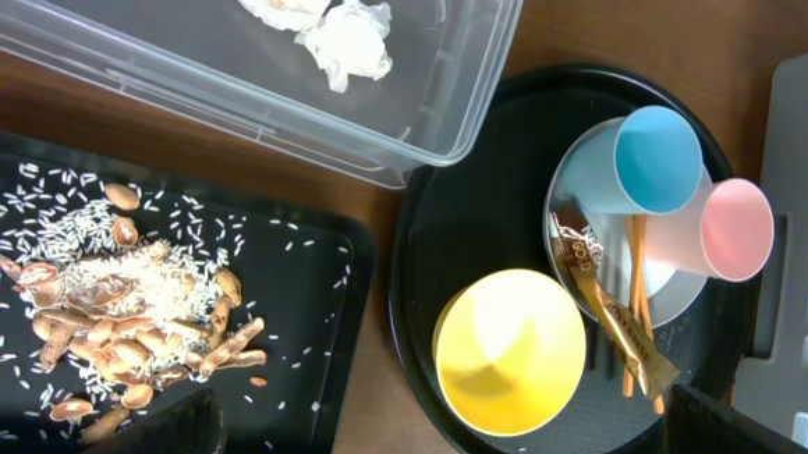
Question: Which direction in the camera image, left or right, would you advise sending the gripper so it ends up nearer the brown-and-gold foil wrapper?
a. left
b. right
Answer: b

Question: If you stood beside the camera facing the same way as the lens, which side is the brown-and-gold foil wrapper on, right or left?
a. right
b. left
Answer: a

